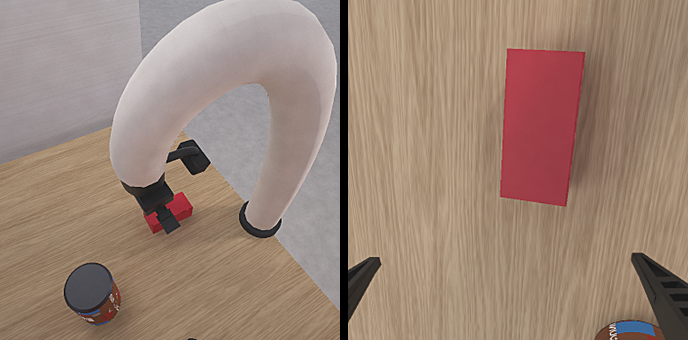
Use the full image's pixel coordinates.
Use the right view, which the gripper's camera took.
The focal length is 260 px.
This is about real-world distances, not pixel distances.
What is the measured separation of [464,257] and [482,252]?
0.02 metres

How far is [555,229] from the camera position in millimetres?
225

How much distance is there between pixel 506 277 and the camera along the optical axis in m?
0.25

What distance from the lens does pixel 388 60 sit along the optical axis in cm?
22.2

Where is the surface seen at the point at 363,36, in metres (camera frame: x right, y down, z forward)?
(-0.127, -0.110, 0.221)

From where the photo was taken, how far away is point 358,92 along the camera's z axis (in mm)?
236

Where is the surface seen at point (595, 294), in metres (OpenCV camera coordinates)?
(0.070, 0.111, 0.231)

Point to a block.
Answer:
(540, 124)

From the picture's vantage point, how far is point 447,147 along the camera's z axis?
229 millimetres

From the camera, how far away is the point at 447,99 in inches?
8.57

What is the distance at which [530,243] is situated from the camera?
23.4 cm

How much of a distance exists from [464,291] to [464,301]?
0.01m

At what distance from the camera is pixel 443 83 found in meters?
0.21
